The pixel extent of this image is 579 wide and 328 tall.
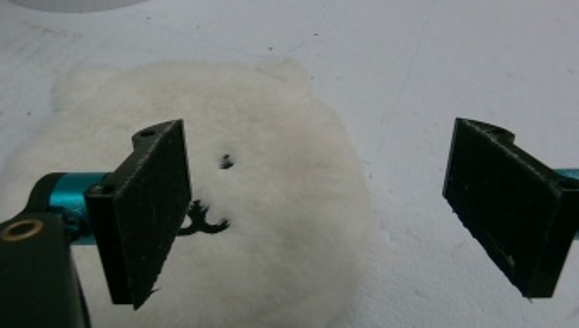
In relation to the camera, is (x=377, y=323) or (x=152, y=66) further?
(x=152, y=66)

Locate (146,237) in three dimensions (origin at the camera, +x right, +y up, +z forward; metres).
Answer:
(-0.032, -0.017, 0.082)

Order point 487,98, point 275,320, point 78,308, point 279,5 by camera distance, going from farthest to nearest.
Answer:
point 279,5 → point 487,98 → point 275,320 → point 78,308

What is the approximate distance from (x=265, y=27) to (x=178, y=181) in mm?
183

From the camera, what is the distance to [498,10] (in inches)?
11.08

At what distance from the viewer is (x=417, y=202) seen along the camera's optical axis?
17.5 cm

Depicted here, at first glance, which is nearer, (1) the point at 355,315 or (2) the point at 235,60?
(1) the point at 355,315

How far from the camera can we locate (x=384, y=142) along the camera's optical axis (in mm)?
195

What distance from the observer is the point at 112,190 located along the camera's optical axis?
7.4 centimetres

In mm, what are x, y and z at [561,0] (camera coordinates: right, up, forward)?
(220, 132, 296)

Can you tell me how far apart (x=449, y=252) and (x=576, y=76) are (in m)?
0.16

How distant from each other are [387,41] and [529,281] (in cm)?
20.1

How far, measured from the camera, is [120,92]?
211mm

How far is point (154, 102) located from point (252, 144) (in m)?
0.06

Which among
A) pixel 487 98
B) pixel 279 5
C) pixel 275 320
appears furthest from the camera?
pixel 279 5

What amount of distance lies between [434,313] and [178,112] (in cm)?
15.9

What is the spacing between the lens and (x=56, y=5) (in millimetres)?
255

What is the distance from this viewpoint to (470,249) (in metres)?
0.16

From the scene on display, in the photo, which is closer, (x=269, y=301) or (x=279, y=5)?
(x=269, y=301)

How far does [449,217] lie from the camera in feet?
0.56

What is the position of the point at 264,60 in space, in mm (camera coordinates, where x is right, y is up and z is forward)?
(-16, 66, 233)

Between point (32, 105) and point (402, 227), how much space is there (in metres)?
0.21

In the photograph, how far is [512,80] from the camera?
0.23m
